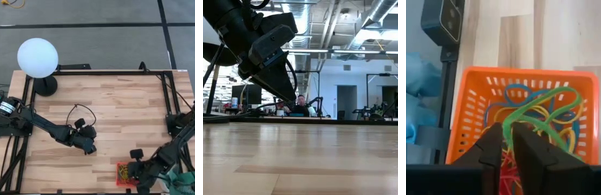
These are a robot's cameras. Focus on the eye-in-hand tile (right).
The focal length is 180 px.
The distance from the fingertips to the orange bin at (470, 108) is 7.1 centimetres.
